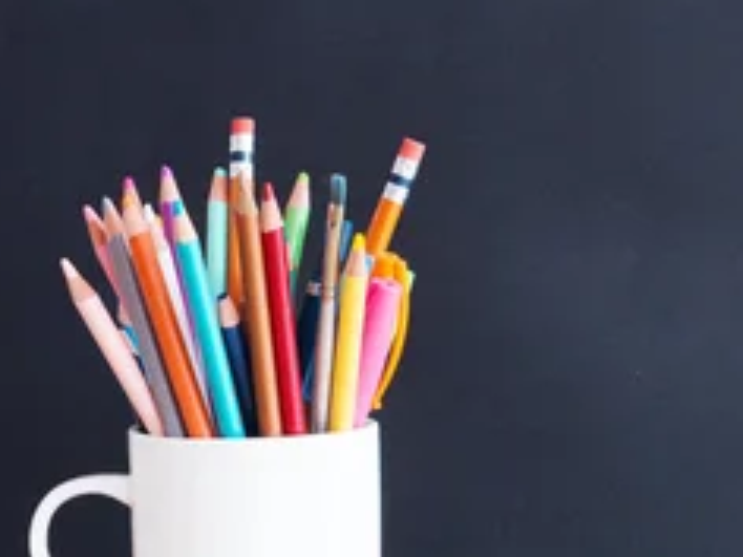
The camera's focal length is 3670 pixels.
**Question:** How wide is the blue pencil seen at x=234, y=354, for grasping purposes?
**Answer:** 0.6 centimeters

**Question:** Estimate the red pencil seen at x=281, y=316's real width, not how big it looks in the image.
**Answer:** 0.7 centimeters

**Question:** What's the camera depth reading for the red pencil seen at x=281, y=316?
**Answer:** 115.3 centimeters

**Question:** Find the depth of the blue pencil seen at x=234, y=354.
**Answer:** 116.0 centimeters

